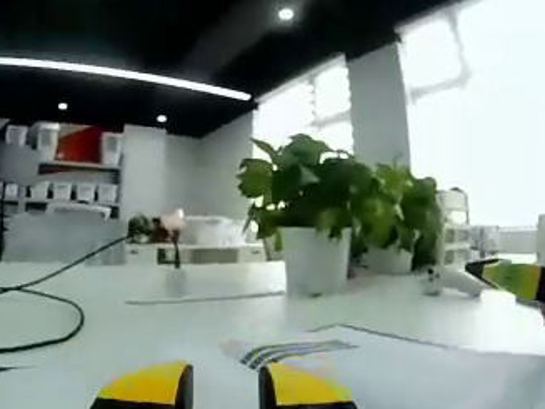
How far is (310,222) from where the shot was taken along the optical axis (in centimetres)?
68.5

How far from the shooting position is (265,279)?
0.84 m

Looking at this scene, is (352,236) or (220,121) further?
(220,121)

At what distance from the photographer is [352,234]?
75.7cm

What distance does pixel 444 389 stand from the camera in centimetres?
20.7

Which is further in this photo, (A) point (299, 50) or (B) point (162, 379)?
(A) point (299, 50)

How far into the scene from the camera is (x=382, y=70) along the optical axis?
2901 millimetres

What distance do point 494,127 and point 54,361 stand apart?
2731 mm

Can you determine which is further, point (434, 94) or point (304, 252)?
point (434, 94)

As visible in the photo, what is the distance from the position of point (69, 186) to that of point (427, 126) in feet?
14.76

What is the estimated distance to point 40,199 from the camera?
4.17m

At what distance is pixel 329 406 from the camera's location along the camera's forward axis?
79 millimetres

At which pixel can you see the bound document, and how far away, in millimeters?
(435,394), 201 millimeters

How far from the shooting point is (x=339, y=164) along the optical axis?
674 millimetres

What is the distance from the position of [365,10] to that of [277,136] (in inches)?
75.06

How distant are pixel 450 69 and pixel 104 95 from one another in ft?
14.09

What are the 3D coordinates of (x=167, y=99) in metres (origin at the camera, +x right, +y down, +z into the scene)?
(-1.455, -1.492, 4.670)

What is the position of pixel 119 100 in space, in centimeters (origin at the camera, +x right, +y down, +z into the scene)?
(-215.7, -149.4, 454.5)
